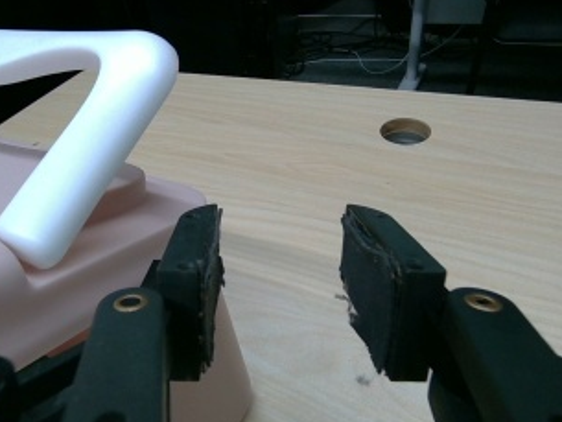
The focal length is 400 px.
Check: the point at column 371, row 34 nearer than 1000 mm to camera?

No

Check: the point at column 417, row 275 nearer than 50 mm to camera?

No

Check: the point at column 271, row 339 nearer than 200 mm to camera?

No

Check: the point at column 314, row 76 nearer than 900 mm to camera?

No

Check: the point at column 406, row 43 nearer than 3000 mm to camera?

Yes

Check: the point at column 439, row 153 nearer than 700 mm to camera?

Yes

